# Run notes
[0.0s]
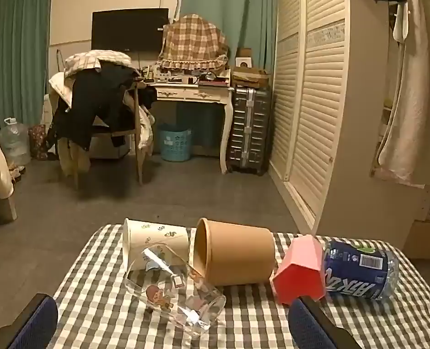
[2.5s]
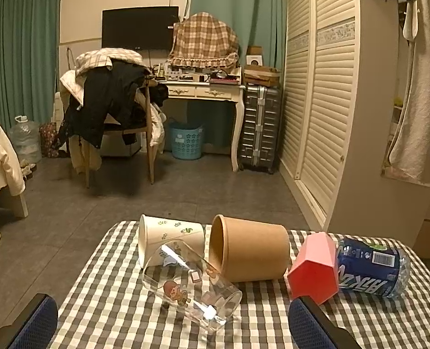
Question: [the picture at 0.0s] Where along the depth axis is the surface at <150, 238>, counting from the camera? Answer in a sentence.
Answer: From the lens, the surface at <150, 238> is about 0.34 metres away.

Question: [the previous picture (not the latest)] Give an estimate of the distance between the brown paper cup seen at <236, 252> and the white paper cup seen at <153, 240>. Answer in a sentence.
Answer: The segment joining the brown paper cup seen at <236, 252> and the white paper cup seen at <153, 240> has a length of 0.11 metres.

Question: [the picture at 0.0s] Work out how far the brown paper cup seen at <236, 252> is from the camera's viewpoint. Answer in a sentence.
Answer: From the lens, the brown paper cup seen at <236, 252> is about 0.32 metres away.

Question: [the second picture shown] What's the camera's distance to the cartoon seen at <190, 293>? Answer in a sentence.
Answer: The cartoon seen at <190, 293> sits 0.27 metres from the camera.

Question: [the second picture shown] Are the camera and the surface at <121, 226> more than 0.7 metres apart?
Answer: Nope

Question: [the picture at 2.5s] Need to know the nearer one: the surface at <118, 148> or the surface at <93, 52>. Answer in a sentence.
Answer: Of the surface at <118, 148> and the surface at <93, 52>, the shallower in depth is the surface at <93, 52>.

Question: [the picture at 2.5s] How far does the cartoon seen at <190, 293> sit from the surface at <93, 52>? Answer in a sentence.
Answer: Going straight from the surface at <93, 52> to the cartoon seen at <190, 293> covers 1.61 metres.

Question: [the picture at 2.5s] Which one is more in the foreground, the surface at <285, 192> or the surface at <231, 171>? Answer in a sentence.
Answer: Of the surface at <285, 192> and the surface at <231, 171>, the camera is closer to the surface at <285, 192>.

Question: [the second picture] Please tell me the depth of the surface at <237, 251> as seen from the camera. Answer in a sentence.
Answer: Looking through the camera, the surface at <237, 251> is about 0.32 metres away.

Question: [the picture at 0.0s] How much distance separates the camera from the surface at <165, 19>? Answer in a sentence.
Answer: The depth at the surface at <165, 19> is 2.34 metres.

